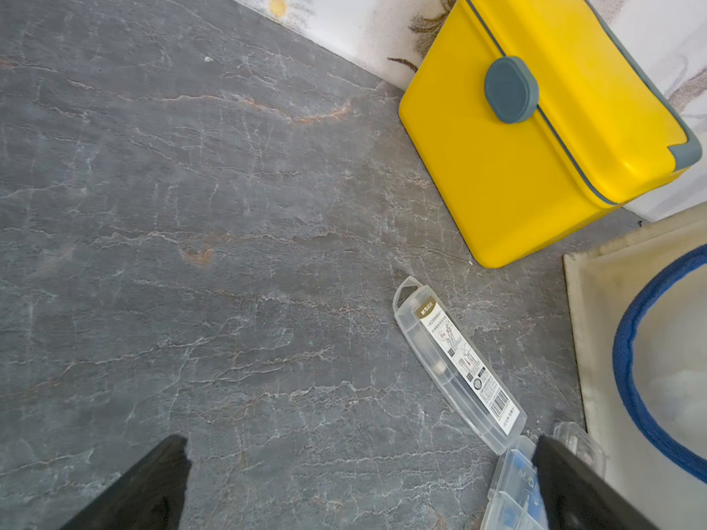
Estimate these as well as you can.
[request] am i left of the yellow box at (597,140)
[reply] yep
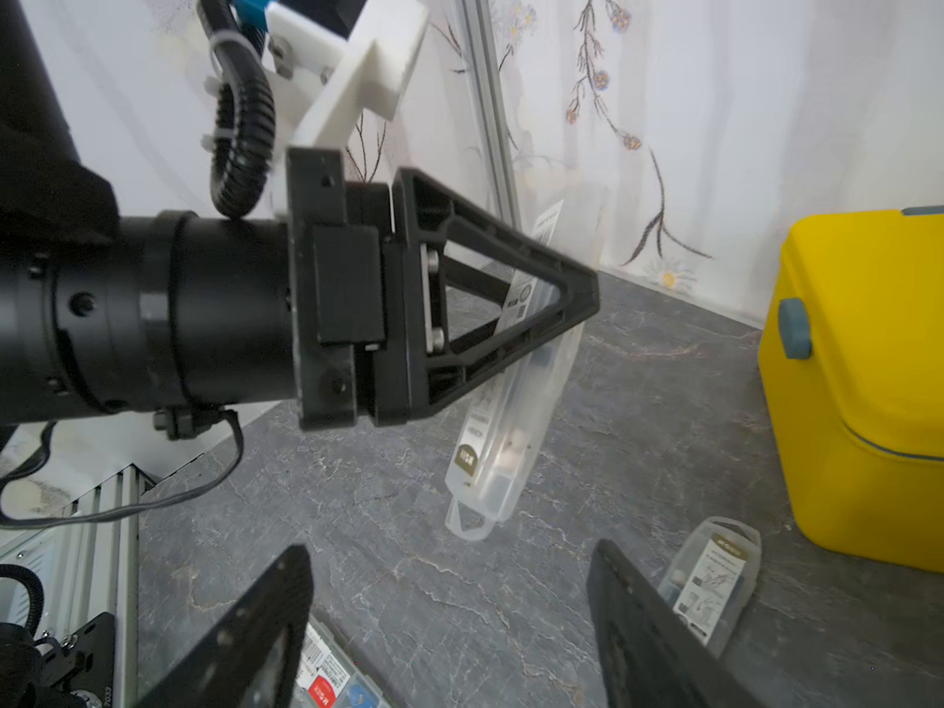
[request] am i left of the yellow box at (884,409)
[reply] yep
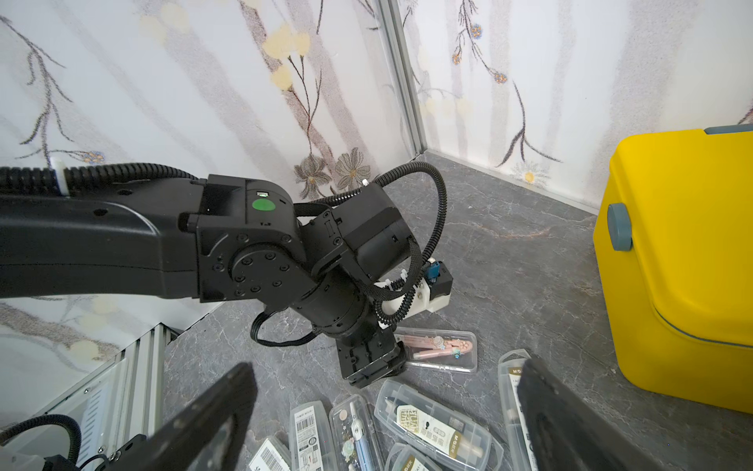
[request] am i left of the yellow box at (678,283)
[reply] yep
